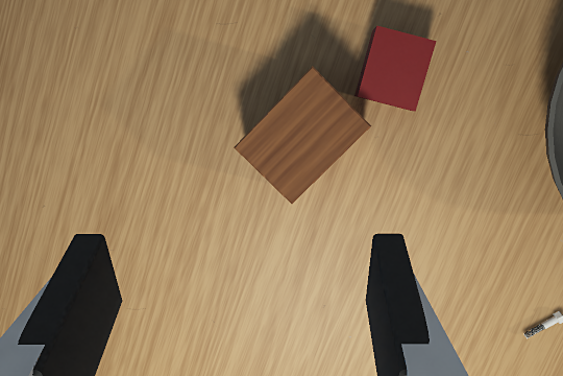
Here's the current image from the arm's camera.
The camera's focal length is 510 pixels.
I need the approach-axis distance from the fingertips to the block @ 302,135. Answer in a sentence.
Measured along the approach axis, the fingertips are short of the block @ 302,135 by 19.9 centimeters.
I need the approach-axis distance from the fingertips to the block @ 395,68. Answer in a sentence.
Measured along the approach axis, the fingertips are short of the block @ 395,68 by 23.2 centimeters.
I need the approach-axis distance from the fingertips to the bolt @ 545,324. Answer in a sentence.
Measured along the approach axis, the fingertips are short of the bolt @ 545,324 by 17.4 centimeters.
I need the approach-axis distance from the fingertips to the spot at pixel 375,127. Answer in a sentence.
Measured along the approach axis, the fingertips are short of the spot at pixel 375,127 by 24.2 centimeters.
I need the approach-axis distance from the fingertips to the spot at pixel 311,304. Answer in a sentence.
Measured along the approach axis, the fingertips are short of the spot at pixel 311,304 by 19.1 centimeters.
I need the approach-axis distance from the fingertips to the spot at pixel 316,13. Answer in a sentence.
Measured along the approach axis, the fingertips are short of the spot at pixel 316,13 by 27.5 centimeters.
